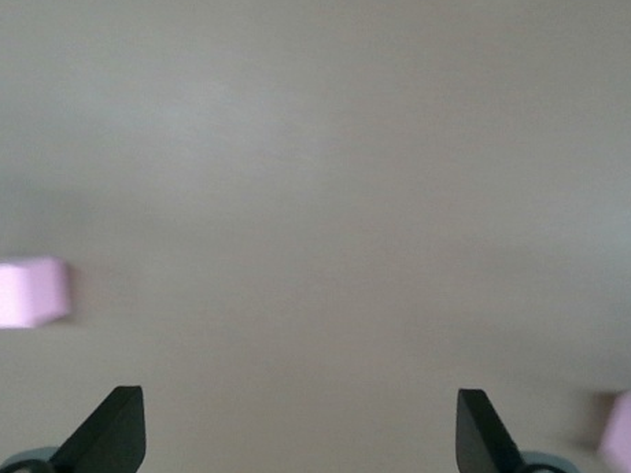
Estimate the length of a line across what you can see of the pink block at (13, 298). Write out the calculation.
Actual size ≈ 6.4 cm
Edge pixels: (10, 261), (16, 326)
Size in pixels = √((16 - 10)² + (326 - 261)²) = 65 px
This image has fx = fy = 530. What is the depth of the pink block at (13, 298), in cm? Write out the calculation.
Distance from the camera = focal length × actual size / size in pixels = 530 × 6.4 / 65 = 52.2 cm
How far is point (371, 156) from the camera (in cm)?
52.2
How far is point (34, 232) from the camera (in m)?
0.57
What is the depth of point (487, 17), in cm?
50.2
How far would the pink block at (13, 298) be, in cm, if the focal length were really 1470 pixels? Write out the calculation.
Distance from the camera = focal length × actual size / size in pixels = 1470 × 6.4 / 65 = 144.7 cm
